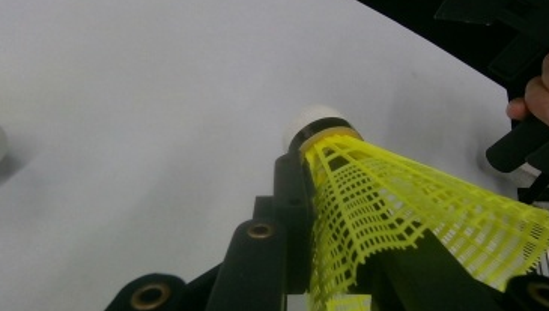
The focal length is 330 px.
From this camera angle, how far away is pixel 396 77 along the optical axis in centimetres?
30.0

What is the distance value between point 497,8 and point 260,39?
0.537 feet

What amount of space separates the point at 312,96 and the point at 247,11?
4.16 inches

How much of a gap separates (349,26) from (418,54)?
80mm

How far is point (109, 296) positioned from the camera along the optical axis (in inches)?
5.21

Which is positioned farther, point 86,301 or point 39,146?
point 39,146

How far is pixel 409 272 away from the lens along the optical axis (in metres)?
0.060

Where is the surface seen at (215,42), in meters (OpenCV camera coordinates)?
(-0.044, -0.085, 0.248)

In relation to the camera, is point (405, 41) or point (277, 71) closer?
point (277, 71)

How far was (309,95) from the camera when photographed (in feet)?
0.810

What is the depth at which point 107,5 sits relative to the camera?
0.236 meters

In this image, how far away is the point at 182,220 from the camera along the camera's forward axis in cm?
16.0

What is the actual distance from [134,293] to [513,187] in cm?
30.1

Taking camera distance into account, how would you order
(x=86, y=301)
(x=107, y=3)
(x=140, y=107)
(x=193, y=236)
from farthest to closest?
(x=107, y=3)
(x=140, y=107)
(x=193, y=236)
(x=86, y=301)

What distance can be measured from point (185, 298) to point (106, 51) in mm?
195

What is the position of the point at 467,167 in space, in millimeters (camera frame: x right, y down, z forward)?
(155, 10, 257)

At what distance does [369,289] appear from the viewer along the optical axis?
0.234 ft

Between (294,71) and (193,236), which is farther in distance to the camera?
(294,71)

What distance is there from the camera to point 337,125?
0.300ft

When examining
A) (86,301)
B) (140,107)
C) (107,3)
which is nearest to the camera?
(86,301)

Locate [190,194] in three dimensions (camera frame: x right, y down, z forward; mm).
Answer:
(-43, 20, 170)

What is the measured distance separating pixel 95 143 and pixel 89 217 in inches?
1.63

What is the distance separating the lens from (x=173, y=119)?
195mm
